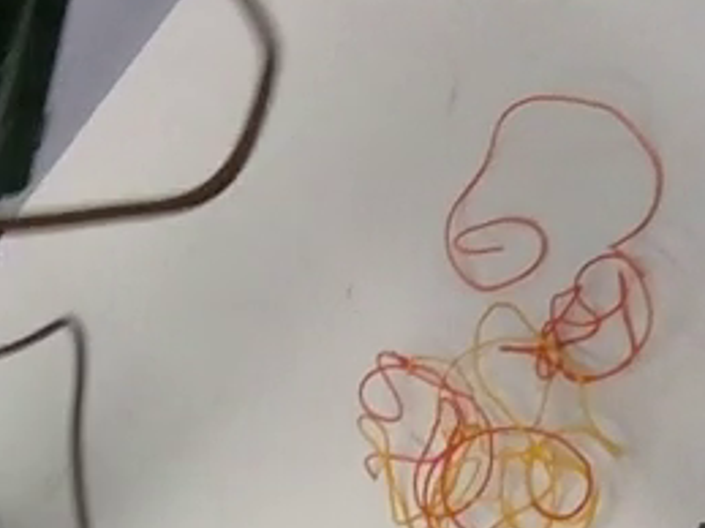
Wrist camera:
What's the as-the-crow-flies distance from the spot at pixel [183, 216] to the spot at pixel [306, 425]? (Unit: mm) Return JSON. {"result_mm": 187}
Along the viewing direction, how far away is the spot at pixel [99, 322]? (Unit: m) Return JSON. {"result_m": 0.760}
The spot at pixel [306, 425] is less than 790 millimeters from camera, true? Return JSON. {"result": true}
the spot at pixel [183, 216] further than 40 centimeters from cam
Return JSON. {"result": true}
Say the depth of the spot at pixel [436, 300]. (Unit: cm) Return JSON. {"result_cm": 61.2}
